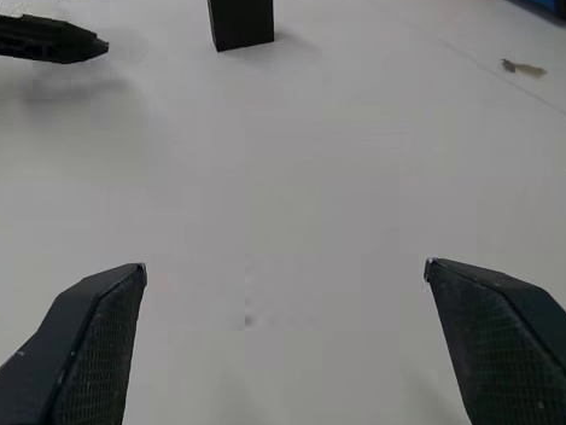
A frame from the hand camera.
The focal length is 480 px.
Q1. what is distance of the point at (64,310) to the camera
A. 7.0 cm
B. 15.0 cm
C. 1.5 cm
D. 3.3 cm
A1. A

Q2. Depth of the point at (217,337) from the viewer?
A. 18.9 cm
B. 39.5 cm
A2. A

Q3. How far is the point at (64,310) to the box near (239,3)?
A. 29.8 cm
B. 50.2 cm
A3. A

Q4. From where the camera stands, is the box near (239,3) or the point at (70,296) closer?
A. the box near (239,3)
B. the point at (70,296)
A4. B

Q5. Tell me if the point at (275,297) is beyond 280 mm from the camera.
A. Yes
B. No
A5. B

